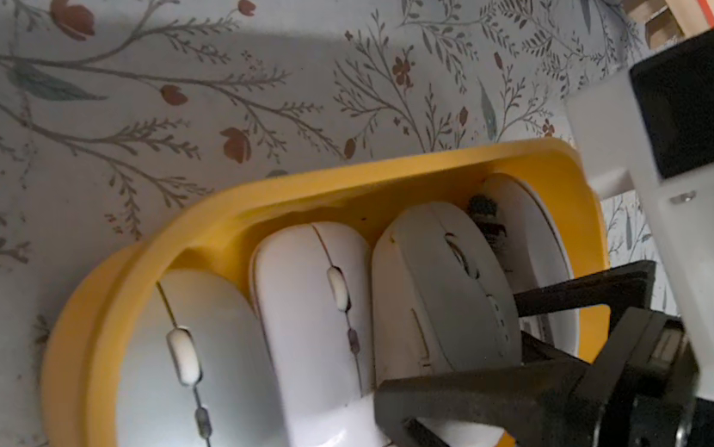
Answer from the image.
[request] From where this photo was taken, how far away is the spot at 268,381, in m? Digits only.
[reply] 0.188
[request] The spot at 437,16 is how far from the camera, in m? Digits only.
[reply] 0.300
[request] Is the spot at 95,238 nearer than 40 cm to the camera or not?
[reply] Yes
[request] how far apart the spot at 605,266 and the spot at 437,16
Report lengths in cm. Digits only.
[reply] 14.5
